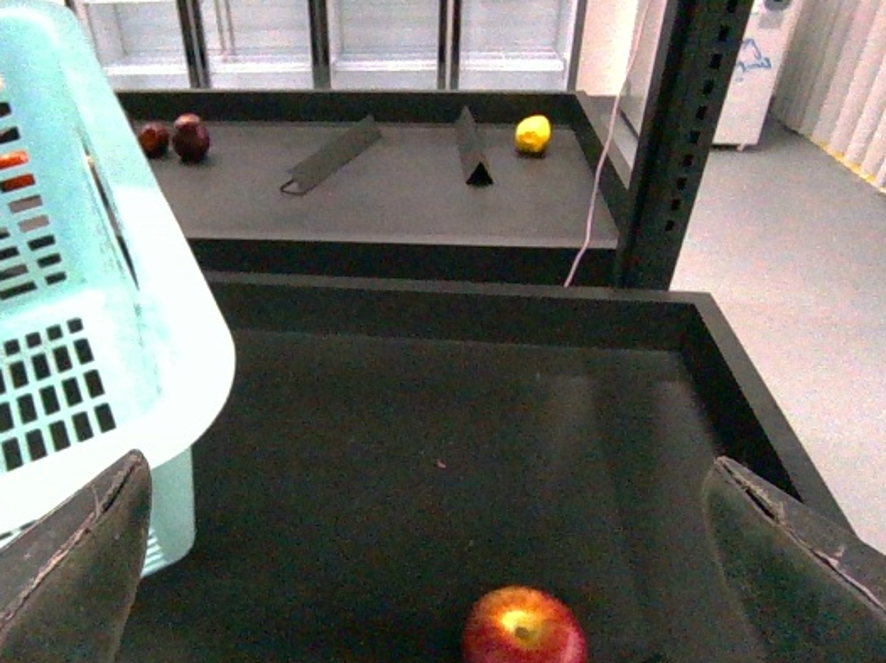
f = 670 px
Operator: Am I, at my fingertips, closer than 24cm to the basket near (2,253)? Reply YES or NO.
Robot: NO
Operator: State whether the apple near (524,652) appears left or right of the gripper.
Robot: right
Operator: Please estimate how far the apple near (524,652) lies ahead of the gripper tips along its pointing axis. Report lengths in centimeters.
Robot: 19.1cm
